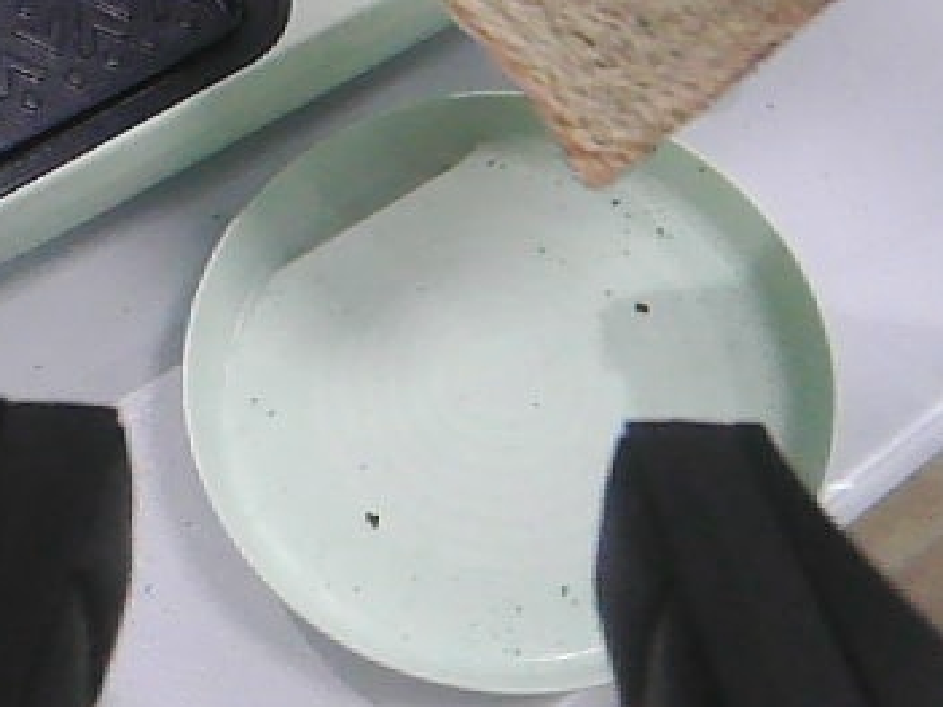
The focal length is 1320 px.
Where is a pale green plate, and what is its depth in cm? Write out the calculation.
Pixel: (436, 323)
Opposite edges: (269, 585), (717, 175)
Size in pixels = sqrt((717 - 269)^2 + (585 - 175)^2) = 607 px
Physical size ≈ 18.5 cm
Distance from the camera = focal length * physical size / size in pixels = 1320 * 18.5 / 607 = 40.2 cm
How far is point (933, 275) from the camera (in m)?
0.41
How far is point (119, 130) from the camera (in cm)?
37.8
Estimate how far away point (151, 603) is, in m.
0.37
